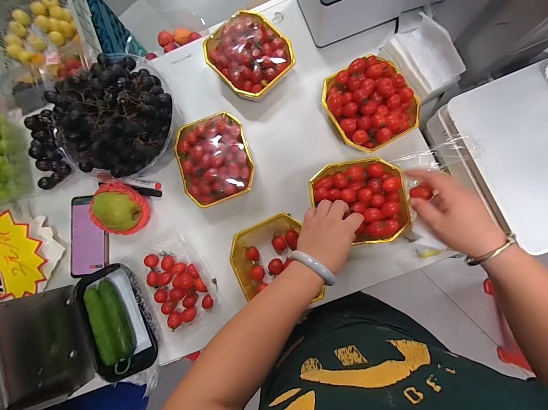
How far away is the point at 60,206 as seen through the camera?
51.8cm

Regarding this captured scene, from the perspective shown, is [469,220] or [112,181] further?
[112,181]

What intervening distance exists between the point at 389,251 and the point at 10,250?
74.2 centimetres

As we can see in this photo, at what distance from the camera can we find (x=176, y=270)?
0.45 m

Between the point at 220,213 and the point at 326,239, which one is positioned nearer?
the point at 326,239

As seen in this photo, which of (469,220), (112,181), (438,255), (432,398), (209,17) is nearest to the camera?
(432,398)

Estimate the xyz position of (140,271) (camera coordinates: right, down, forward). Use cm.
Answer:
(-25.8, 12.8, 46.7)

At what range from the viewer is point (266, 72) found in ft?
1.42

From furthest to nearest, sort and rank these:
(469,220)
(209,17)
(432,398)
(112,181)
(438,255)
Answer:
(209,17), (112,181), (438,255), (469,220), (432,398)

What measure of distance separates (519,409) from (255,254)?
35.0cm

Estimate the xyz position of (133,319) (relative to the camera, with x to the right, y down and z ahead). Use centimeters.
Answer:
(-27.0, 22.1, 46.5)

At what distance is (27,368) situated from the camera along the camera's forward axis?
0.47 meters

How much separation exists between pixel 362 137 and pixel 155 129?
1.161ft

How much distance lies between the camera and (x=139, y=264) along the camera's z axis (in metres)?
0.47

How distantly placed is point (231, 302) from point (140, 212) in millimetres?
240

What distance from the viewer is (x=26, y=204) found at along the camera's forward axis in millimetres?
528

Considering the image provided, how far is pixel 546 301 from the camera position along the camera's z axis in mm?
244

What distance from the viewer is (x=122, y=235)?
46.0 cm

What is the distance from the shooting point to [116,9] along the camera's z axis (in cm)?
132.5

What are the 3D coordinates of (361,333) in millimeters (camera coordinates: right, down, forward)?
(123, 181, 340)

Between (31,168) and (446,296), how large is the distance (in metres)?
1.46

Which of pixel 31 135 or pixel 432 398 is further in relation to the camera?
pixel 31 135

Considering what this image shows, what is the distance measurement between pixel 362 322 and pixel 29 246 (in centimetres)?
63.3
